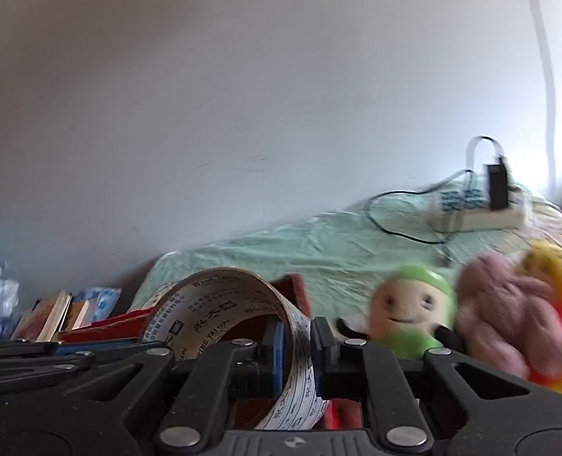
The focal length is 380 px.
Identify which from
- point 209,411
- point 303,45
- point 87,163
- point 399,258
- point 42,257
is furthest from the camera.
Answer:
point 42,257

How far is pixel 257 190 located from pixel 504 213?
44.8 centimetres

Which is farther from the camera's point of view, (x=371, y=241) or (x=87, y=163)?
(x=87, y=163)

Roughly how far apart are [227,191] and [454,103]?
0.469m

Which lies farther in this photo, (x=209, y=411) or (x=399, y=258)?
(x=399, y=258)

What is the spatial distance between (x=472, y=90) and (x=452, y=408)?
28.51 inches

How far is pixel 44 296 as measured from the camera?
0.660m

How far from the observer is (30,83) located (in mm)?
649

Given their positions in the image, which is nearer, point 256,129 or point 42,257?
point 256,129

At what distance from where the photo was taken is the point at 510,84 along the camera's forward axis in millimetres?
627

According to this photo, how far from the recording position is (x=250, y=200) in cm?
75.8

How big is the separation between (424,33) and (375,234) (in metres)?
0.373

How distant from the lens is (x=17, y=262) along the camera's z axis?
840 millimetres

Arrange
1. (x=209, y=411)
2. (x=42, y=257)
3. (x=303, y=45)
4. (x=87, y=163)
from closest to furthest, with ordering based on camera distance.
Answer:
(x=209, y=411)
(x=303, y=45)
(x=87, y=163)
(x=42, y=257)

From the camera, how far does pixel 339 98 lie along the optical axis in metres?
0.664

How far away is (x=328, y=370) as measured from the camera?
9.2cm

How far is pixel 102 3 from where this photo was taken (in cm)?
58.3

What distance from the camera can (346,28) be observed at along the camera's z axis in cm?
60.5

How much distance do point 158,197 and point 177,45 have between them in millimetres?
302

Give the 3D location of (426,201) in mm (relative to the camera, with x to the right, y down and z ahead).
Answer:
(258, -48, 657)

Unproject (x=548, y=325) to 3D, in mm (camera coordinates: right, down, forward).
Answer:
(198, 73, 233)

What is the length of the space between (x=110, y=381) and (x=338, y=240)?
1.879ft

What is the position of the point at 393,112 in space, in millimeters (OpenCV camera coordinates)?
(204, -212, 671)
